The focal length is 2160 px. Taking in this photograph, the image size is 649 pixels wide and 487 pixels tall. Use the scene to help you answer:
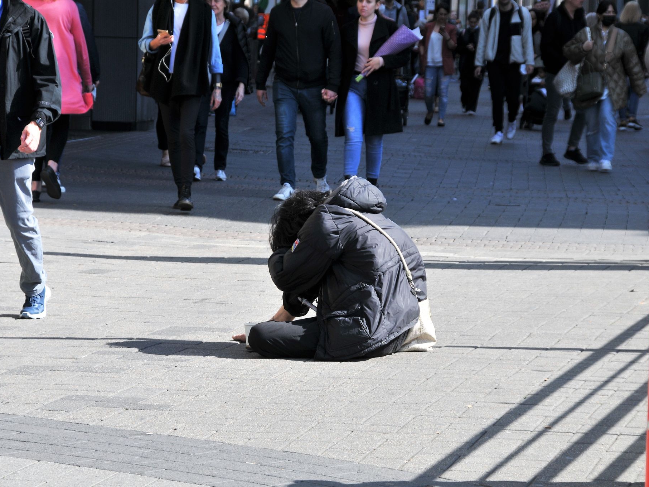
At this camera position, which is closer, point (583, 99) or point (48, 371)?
point (48, 371)

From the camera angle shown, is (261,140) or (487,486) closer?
(487,486)

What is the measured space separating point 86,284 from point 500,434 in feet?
20.0

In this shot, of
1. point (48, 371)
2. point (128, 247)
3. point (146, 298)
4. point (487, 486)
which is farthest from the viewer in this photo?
point (128, 247)

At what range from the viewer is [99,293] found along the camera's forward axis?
13.4 metres

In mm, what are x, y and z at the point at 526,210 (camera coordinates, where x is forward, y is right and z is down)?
(21162, 1978, -327)

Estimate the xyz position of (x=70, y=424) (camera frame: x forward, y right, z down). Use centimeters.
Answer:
(837, -98, 70)

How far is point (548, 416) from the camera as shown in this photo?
8.76 meters

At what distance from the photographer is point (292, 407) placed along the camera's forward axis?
8.95 m

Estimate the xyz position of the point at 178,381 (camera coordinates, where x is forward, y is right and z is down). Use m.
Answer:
(9.71, -0.65, 0.62)

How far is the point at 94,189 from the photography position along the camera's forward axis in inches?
867

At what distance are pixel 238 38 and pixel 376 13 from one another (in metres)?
2.26

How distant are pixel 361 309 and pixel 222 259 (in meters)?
5.97

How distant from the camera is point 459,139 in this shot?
3265 cm

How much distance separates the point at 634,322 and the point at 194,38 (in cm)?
726

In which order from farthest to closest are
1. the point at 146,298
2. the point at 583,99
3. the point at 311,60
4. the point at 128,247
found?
the point at 583,99
the point at 311,60
the point at 128,247
the point at 146,298

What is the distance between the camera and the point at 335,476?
23.8 ft

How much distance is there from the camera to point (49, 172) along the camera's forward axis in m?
18.9

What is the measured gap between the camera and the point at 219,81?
19.6 metres

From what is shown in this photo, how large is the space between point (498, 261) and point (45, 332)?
19.4 feet

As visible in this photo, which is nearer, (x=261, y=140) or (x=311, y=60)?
(x=311, y=60)

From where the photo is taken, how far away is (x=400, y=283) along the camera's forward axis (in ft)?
34.2

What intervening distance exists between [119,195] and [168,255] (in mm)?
5308
